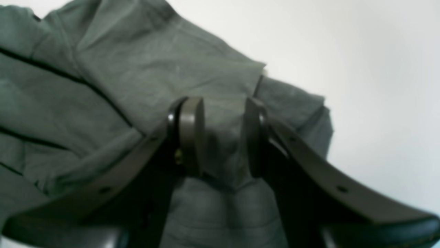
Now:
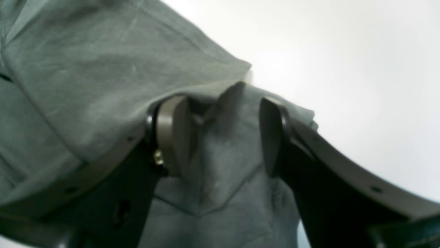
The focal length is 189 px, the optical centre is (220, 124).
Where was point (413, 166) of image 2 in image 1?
[429, 147]
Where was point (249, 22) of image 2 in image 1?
[261, 33]
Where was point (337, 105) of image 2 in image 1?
[344, 94]
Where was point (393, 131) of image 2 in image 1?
[401, 114]
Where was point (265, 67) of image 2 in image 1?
[278, 65]
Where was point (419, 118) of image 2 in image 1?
[424, 102]
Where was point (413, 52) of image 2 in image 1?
[405, 47]
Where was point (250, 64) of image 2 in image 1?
[264, 64]
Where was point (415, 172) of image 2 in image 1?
[432, 152]
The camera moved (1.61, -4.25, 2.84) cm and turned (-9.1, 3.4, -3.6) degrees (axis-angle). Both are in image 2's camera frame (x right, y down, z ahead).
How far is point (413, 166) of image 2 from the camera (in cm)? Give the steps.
In image 1: (429, 147)
Lens distortion: too large to triangulate
Depth by eye ≈ 21.5 cm
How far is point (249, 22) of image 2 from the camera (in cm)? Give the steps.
In image 1: (261, 33)
Lens distortion: small
Corrected for the turn = (261, 33) rotated by (9.1, -3.4, 3.6) degrees = (260, -3)
Shift in y = -3 - 22 = -25 px
Pixels from centre = -3 - 124 = -127 px
Depth = (focal length × move down - pixels from centre × move ahead) / shift = (189 × (-4.25) - (-127) × 2.84) / (-25) = (-803.25 - (-360.68)) / (-25) = -442.57 / (-25) = 17.7 cm
